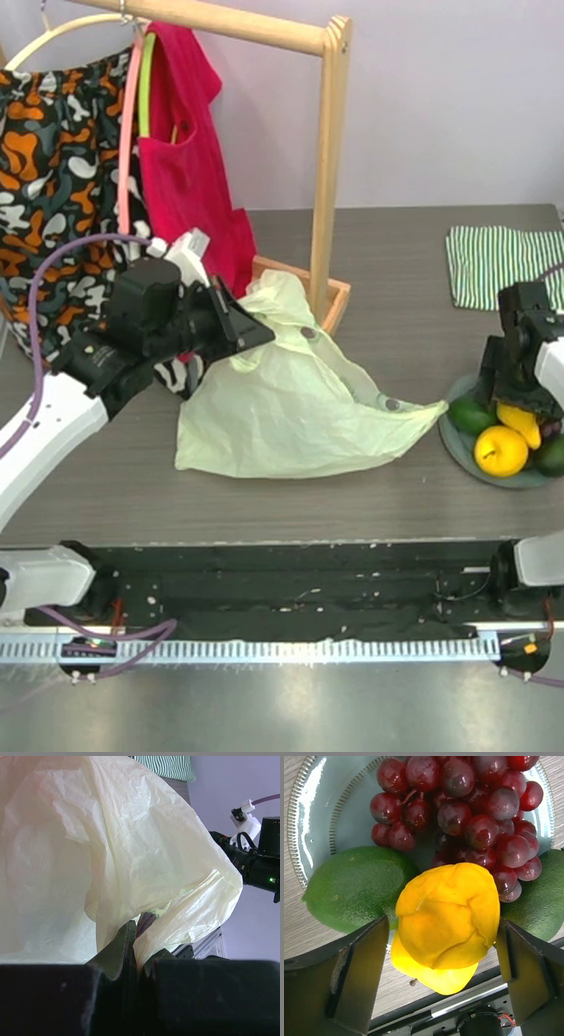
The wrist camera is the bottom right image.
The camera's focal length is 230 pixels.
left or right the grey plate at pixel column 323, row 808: left
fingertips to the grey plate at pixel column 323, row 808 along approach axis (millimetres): 70
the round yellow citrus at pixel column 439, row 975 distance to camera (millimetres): 169
